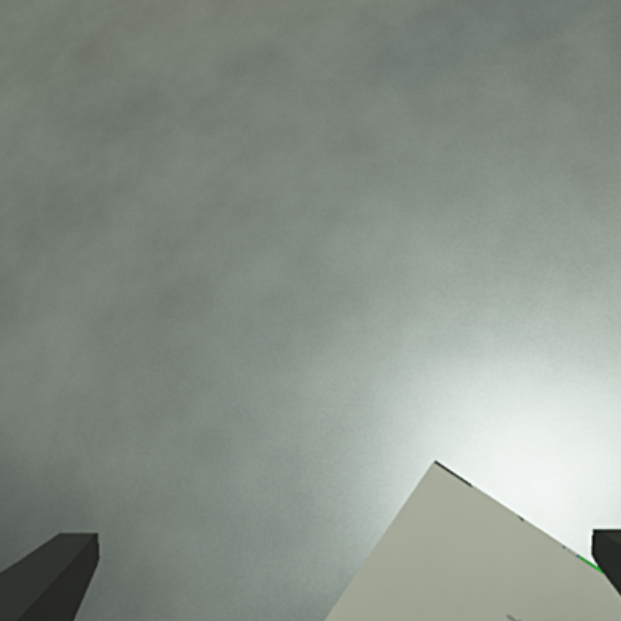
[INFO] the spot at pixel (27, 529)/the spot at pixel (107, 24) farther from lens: The spot at pixel (107, 24)
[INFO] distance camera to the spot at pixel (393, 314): 23.4 centimeters
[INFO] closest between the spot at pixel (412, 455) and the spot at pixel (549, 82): The spot at pixel (412, 455)
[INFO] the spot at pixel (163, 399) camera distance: 24.4 centimeters
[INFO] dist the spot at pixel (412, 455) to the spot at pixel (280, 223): 10.4 centimeters
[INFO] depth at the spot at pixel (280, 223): 26.2 centimeters
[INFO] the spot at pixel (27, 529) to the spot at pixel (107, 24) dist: 24.8 centimeters
